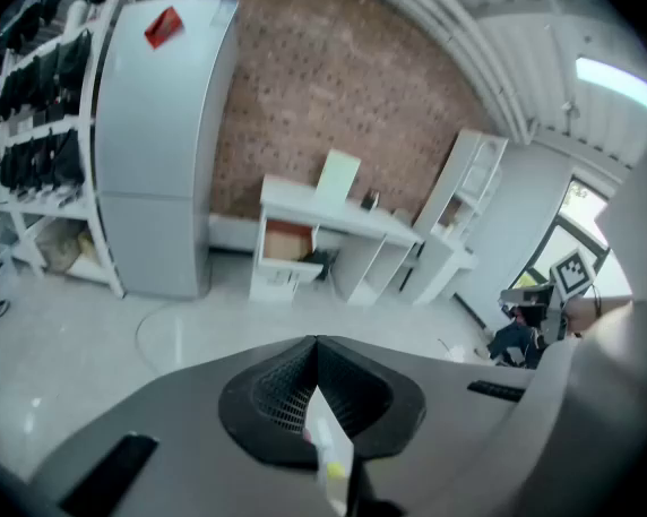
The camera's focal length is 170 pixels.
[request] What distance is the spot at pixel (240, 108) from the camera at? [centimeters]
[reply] ~83.6 centimeters.
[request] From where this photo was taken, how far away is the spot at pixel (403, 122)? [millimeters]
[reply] ~1215 millimeters.
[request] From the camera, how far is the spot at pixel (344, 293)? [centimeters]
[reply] ~155.8 centimeters.
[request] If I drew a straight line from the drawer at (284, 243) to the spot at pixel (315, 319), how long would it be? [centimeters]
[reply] ~63.1 centimeters.
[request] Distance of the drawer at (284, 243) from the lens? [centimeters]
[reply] ~99.1 centimeters.
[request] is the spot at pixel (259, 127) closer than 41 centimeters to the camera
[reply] No.
